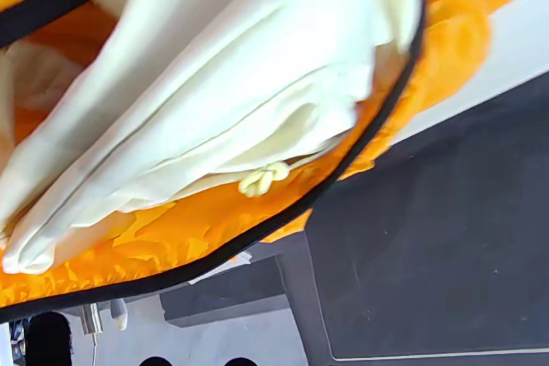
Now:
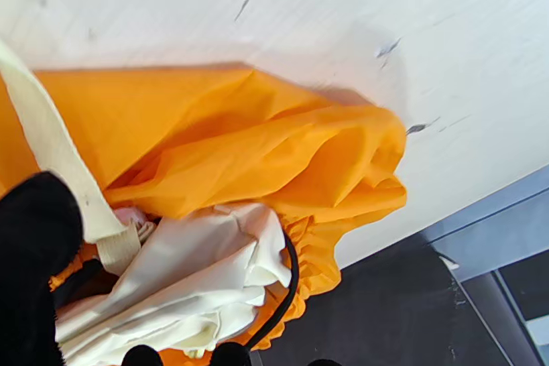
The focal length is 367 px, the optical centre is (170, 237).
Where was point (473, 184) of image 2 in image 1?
out of view
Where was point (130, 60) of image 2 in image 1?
out of view
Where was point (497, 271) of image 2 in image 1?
out of view
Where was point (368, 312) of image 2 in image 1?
[476, 180]
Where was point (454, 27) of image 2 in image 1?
out of view
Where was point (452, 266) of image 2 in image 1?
out of view
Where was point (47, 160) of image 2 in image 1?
out of view
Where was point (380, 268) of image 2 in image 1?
[510, 116]
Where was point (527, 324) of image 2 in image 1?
out of view
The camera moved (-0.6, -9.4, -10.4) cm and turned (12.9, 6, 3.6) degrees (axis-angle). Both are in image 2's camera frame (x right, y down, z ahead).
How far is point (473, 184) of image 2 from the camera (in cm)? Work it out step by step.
In image 1: out of view, so can't triangulate
Estimated depth ≈ 36.0 cm
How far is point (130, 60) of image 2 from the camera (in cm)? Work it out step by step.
In image 1: out of view, so can't triangulate
Estimated depth ≈ 13.9 cm
